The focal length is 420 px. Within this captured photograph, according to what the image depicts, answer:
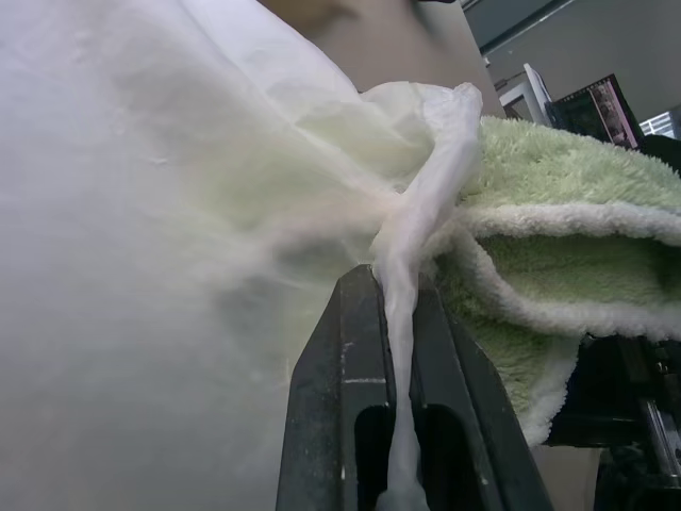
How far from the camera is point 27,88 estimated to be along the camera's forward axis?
0.405 feet

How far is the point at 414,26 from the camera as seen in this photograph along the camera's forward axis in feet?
1.438

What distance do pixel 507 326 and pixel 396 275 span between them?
1.43 inches

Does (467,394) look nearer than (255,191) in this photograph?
Yes

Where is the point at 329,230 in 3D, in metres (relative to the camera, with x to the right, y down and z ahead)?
(-0.003, -0.007, 0.100)

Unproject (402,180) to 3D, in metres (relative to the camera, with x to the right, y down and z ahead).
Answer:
(0.016, -0.020, 0.109)

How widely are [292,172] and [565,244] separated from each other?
0.068 m

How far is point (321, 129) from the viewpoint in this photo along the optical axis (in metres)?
0.117

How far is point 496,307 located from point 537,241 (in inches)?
0.71

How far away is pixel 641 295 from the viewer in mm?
89

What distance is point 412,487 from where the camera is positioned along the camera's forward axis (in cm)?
6.2

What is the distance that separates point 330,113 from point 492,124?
4.4 centimetres

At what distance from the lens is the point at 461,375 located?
0.210 ft

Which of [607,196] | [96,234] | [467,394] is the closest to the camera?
[467,394]

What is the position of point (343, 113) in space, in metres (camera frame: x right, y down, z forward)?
(0.001, -0.041, 0.118)

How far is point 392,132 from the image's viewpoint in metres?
0.112

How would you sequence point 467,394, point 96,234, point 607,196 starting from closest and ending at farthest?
point 467,394 < point 607,196 < point 96,234

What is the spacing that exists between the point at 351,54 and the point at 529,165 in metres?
0.242

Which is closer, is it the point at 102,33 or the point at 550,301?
the point at 550,301

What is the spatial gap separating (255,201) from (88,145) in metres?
0.060

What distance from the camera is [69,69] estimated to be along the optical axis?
131 millimetres

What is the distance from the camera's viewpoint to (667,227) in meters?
0.083
